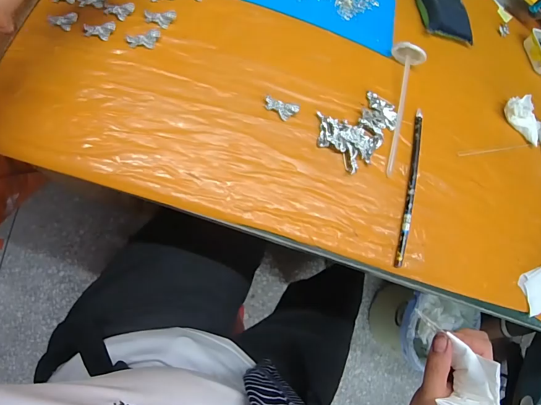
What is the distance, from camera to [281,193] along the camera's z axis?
0.341 m

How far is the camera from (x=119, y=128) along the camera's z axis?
312mm

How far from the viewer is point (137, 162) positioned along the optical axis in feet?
1.024

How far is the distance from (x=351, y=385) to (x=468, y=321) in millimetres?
417

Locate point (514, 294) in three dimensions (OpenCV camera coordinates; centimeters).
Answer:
(31.8, 10.8, 40.3)

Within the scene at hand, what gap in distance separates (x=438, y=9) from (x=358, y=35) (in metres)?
0.129

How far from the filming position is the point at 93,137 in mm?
305

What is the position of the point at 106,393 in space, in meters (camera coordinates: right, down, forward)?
(-0.088, 0.108, 0.178)

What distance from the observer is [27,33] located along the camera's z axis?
0.302 m

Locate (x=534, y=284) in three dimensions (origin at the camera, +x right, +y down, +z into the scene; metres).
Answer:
(0.347, 0.095, 0.395)

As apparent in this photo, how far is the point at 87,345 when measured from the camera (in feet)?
1.130

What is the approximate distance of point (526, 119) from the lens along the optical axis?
42.4 cm

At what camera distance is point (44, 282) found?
937mm

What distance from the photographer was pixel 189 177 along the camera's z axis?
0.322 meters

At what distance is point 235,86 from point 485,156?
31.0cm

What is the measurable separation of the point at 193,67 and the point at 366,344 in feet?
3.447
